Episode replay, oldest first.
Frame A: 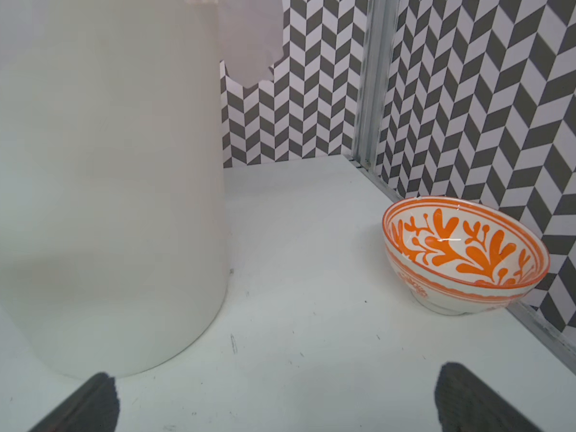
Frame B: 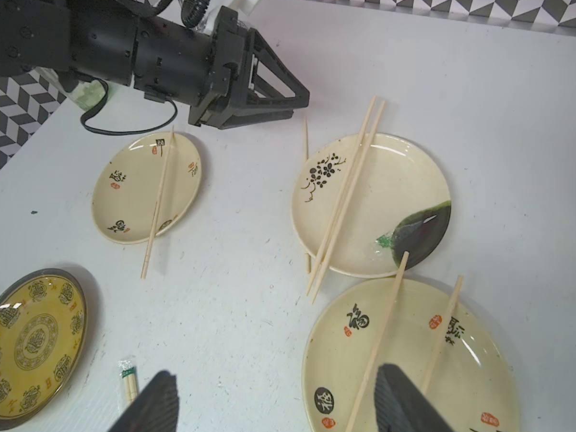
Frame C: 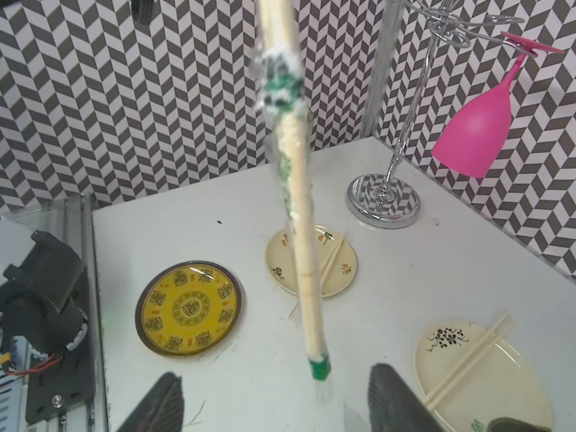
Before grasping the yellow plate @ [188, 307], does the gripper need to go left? yes
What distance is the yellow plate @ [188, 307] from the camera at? 49cm
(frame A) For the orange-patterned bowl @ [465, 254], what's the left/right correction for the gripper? right 19cm
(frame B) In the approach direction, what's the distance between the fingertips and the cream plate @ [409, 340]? 13cm
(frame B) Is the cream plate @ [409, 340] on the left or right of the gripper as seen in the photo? right
